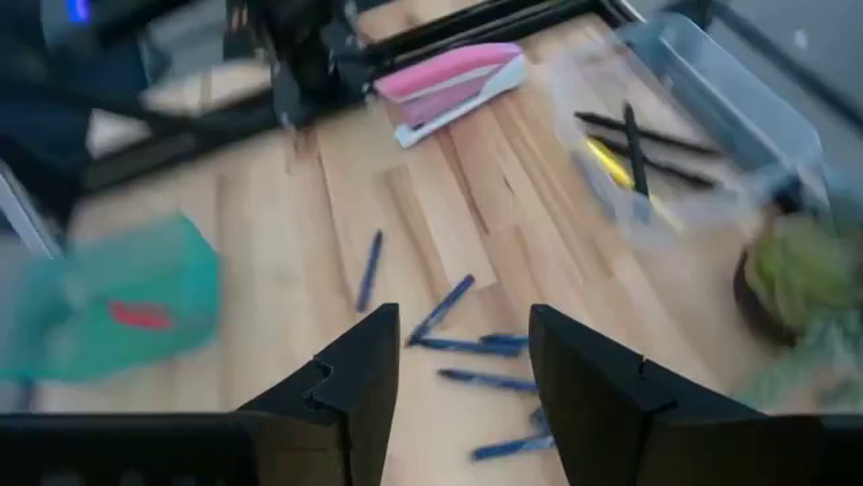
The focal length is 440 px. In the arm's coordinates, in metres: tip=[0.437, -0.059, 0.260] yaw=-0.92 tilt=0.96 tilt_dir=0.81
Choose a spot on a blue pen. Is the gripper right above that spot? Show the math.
Blue pen: pixel (456, 292)
Spot straight below the gripper: (521, 462)
Gap right in the picture ≈ -0.043 m
Gap up in the picture ≈ 0.140 m
Picture right, in the arm's axes = (cos(yaw), sin(yaw)) = (cos(-0.92), sin(-0.92)) = (0.606, -0.796)
Picture up, in the arm's axes = (-sin(yaw), cos(yaw)) = (0.796, 0.606)
Move = gap right × picture right + gap up × picture up = -0.043 × (0.606, -0.796) + 0.140 × (0.796, 0.606) = (0.085, 0.119) m
Target = tip + move = (0.437, -0.059) + (0.085, 0.119) = (0.522, 0.060) m
Distance to move = √(0.085² + 0.119²) = 0.146 m
Lined up (within 0.02 m)? 0.146 ≥ 0.02, so no
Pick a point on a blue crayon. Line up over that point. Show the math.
Blue crayon: pixel (499, 382)
Spot straight below the gripper: (521, 462)
Gap right in the picture ≈ -0.011 m
Gap up in the picture ≈ 0.058 m
Picture right, in the arm's axes = (cos(yaw), sin(yaw)) = (cos(-0.92), sin(-0.92)) = (0.606, -0.796)
Picture up, in the arm's axes = (-sin(yaw), cos(yaw)) = (0.796, 0.606)
Move = gap right × picture right + gap up × picture up = -0.011 × (0.606, -0.796) + 0.058 × (0.796, 0.606) = (0.040, 0.044) m
Target = tip + move = (0.437, -0.059) + (0.040, 0.044) = (0.477, -0.015) m
Distance to move = √(0.040² + 0.044²) = 0.059 m
Already lined up (within 0.02 m)? 0.059 ≥ 0.02, so no
